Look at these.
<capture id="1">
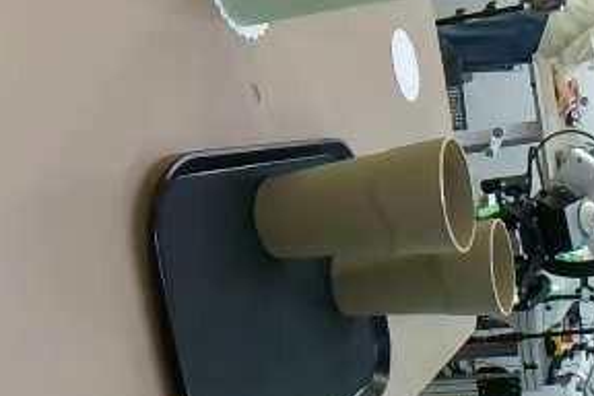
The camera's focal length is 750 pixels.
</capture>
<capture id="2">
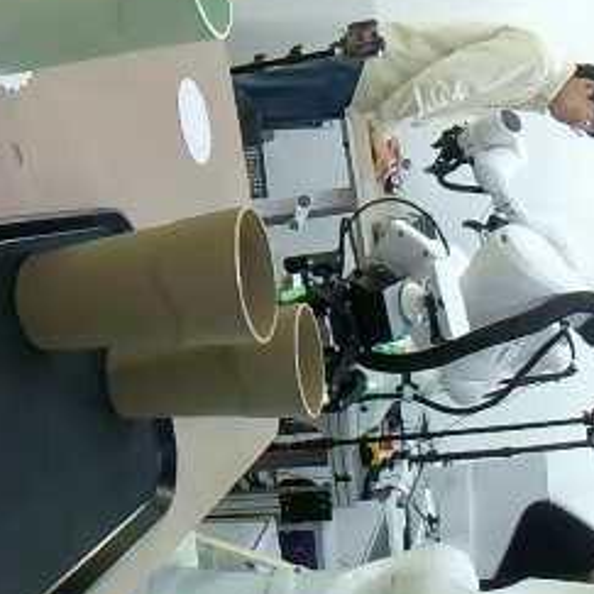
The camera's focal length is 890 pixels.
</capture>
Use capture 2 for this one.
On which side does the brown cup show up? Left
